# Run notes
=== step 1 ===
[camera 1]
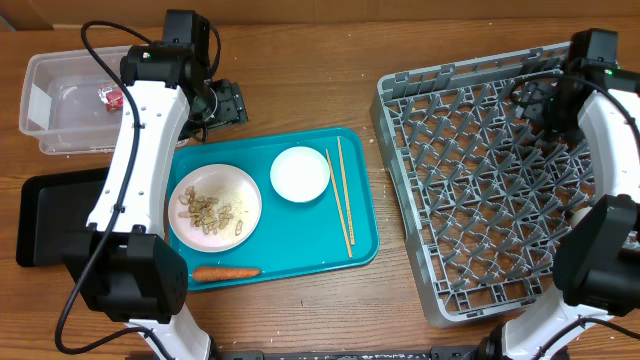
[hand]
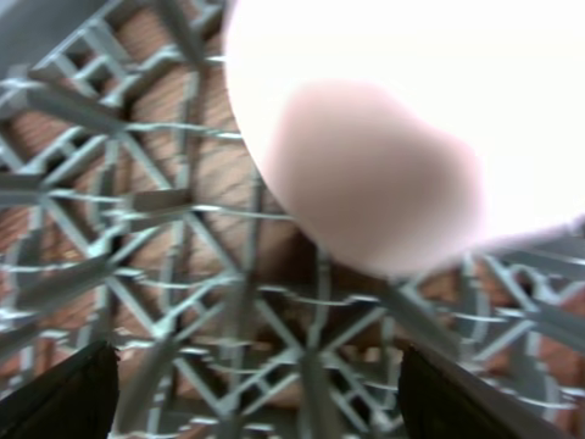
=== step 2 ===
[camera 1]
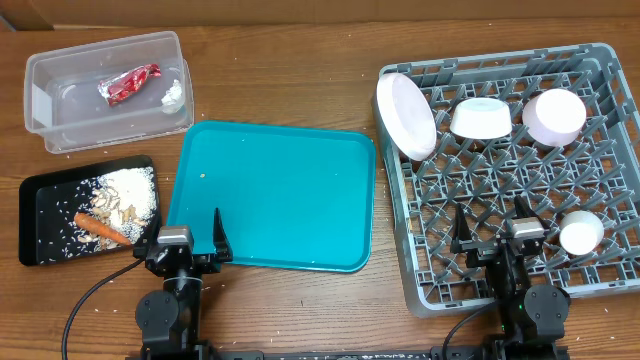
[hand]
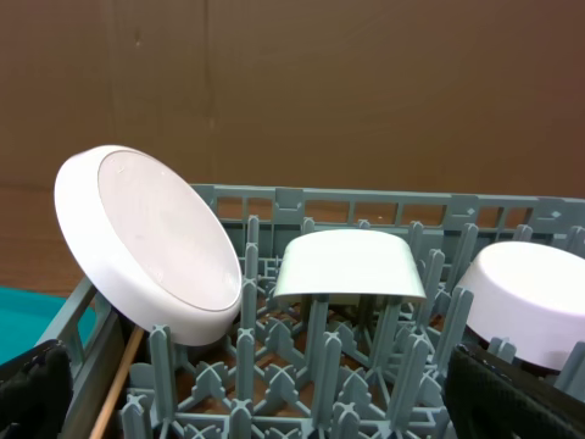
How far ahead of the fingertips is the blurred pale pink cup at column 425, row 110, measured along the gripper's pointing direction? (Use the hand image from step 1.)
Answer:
0.052 m
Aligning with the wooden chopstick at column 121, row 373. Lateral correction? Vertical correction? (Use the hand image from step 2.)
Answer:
left by 0.100 m / down by 0.151 m
